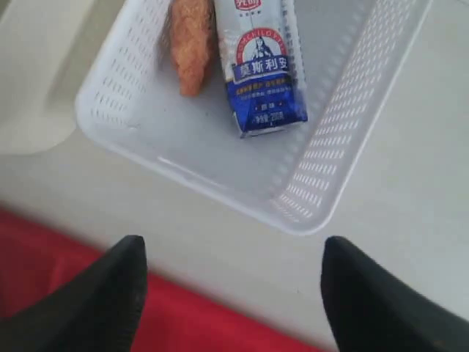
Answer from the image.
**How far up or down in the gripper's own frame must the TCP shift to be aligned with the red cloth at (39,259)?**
Down by 8.3 centimeters

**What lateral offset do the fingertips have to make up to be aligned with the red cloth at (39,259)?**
Left by 13.8 centimeters

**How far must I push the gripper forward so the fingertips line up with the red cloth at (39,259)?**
Roughly 12.1 centimeters

